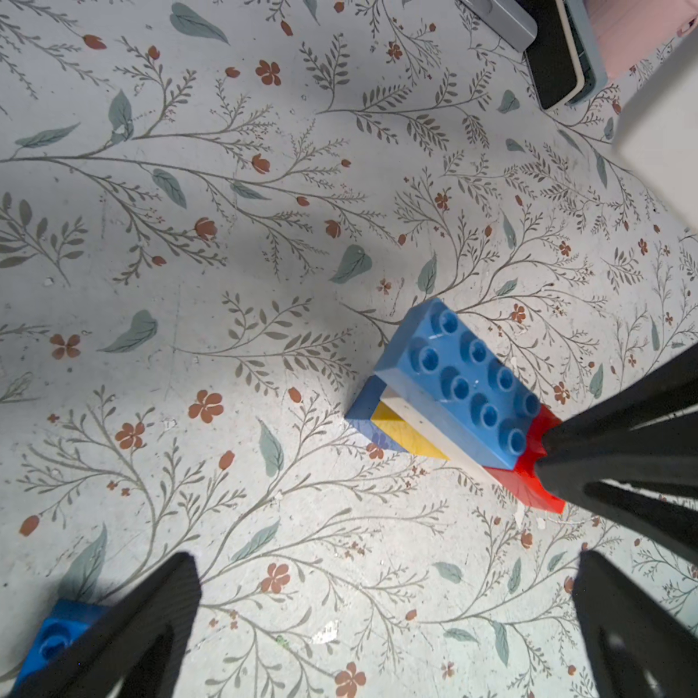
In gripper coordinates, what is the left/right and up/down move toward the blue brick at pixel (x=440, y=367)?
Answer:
20 millimeters to the right, then 21 millimeters up
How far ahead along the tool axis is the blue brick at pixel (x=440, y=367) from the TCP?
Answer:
approximately 57 millimeters
